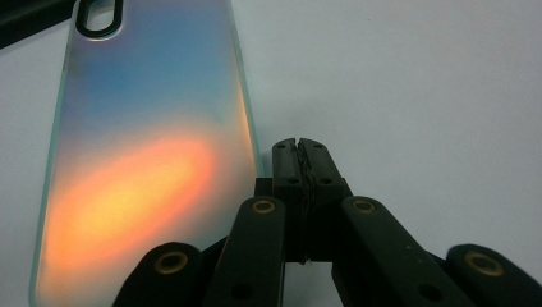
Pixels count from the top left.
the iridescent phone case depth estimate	11.1cm
